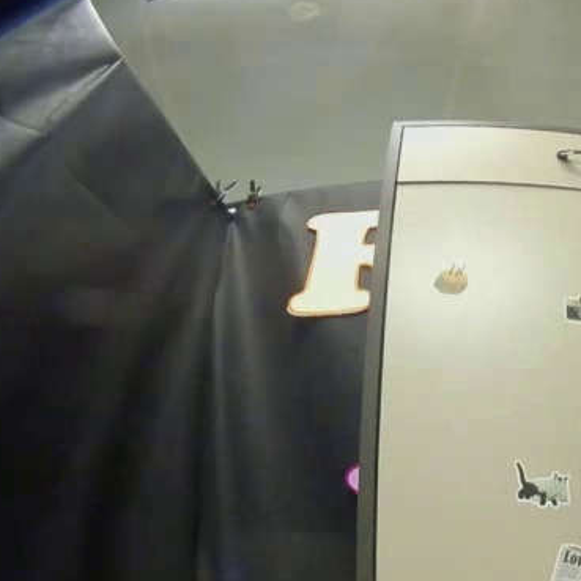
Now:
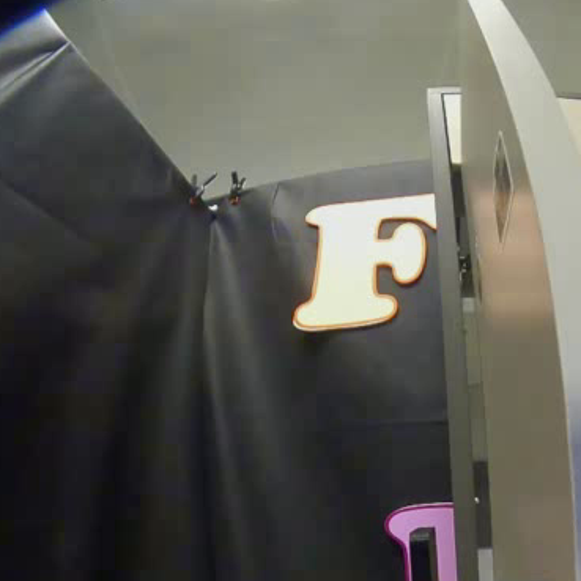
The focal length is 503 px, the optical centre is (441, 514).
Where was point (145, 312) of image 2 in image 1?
[167, 291]
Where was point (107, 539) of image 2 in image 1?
[114, 462]
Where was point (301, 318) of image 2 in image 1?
[294, 306]
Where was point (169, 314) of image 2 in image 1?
[186, 295]
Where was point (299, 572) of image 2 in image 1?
[270, 517]
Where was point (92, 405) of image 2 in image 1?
[118, 356]
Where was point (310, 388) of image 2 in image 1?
[295, 362]
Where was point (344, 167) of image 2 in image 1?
[345, 181]
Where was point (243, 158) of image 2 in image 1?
[261, 168]
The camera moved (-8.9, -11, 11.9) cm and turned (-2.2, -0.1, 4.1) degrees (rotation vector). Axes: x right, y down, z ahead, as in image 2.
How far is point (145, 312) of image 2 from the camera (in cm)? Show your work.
Match in image 1: (167, 291)
Lens distortion: too large to triangulate
Depth ≈ 56.9 cm
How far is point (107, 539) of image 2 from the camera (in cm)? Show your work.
Match in image 1: (114, 462)
Lens distortion: too large to triangulate
Depth ≈ 50.5 cm
